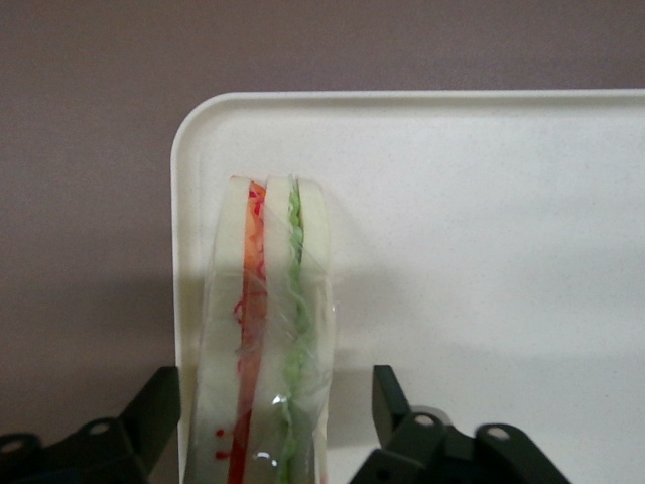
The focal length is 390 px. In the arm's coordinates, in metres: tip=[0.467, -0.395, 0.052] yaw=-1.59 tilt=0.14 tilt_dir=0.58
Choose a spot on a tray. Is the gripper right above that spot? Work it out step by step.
Tray: at (484, 253)
Spot straight below the gripper: (296, 372)
Error right in the image ~ 0.091 m
Error up in the image ~ 0.046 m
Image right, in the arm's axes = (cos(yaw), sin(yaw)) = (cos(-1.59), sin(-1.59)) = (-0.019, -1.000)
Image up, in the arm's axes = (-sin(yaw), cos(yaw)) = (1.000, -0.019)
Move = error right * image right + error up * image up = 0.091 * (-0.019, -1.000) + 0.046 * (1.000, -0.019) = (0.044, -0.092) m
Goal = tip + move = (0.467, -0.395) + (0.044, -0.092) = (0.511, -0.487) m
Distance to move = sqrt(0.044**2 + (-0.092)**2) = 0.102 m
Lined up (within 0.02 m)? 0.102 >= 0.02, so no
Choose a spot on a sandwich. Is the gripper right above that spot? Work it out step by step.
Sandwich: at (268, 323)
Spot straight below the gripper: (296, 372)
Error right in the image ~ -0.010 m
Error up in the image ~ 0.022 m
Image right, in the arm's axes = (cos(yaw), sin(yaw)) = (cos(-1.59), sin(-1.59)) = (-0.019, -1.000)
Image up, in the arm's axes = (-sin(yaw), cos(yaw)) = (1.000, -0.019)
Move = error right * image right + error up * image up = -0.010 * (-0.019, -1.000) + 0.022 * (1.000, -0.019) = (0.022, 0.010) m
Goal = tip + move = (0.467, -0.395) + (0.022, 0.010) = (0.489, -0.385) m
Distance to move = sqrt(0.022**2 + 0.010**2) = 0.024 m
Lined up (within 0.02 m)? 0.024 >= 0.02, so no
